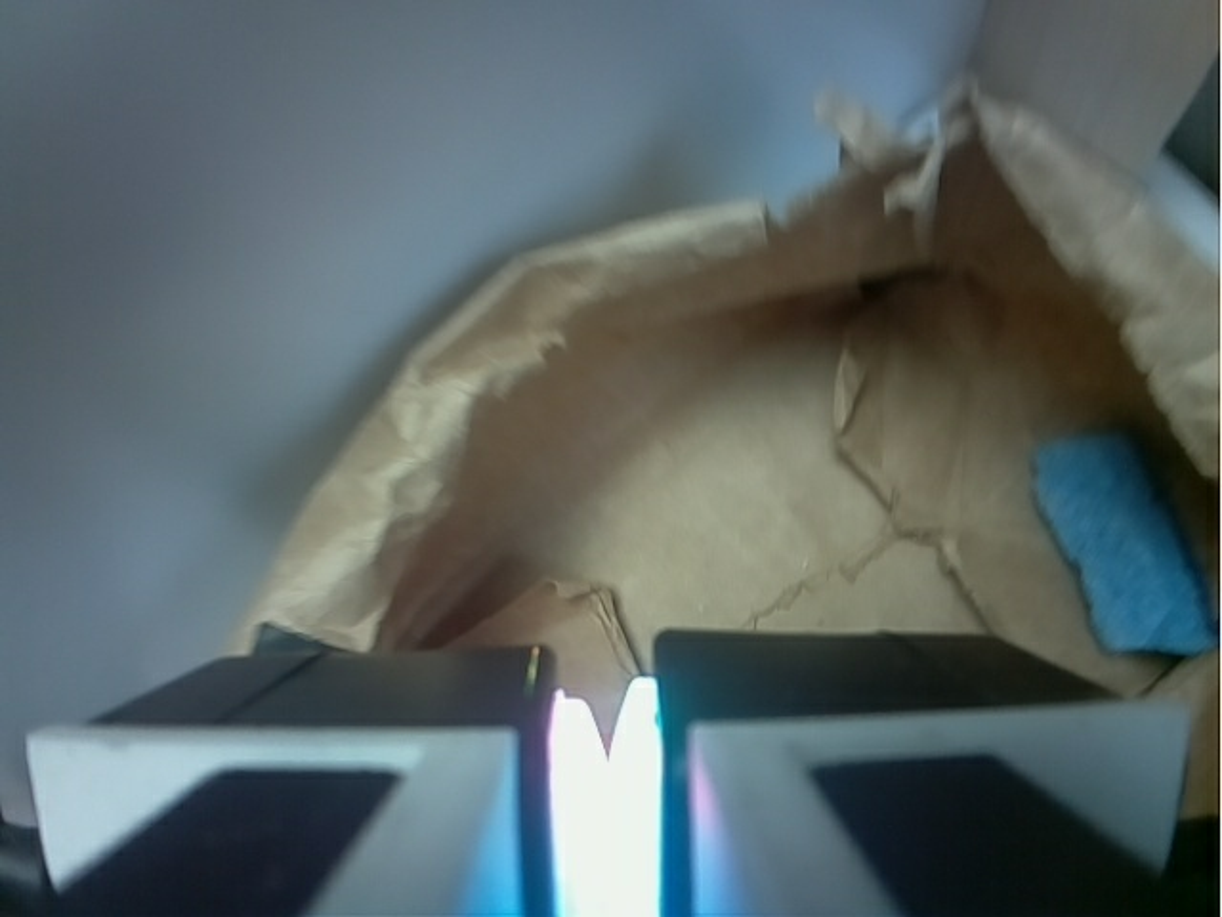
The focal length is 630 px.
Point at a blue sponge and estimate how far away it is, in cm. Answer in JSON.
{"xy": [1123, 541], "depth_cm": 18.6}
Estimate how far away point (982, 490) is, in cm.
20.7
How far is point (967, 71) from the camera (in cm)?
23.3
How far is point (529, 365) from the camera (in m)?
0.161
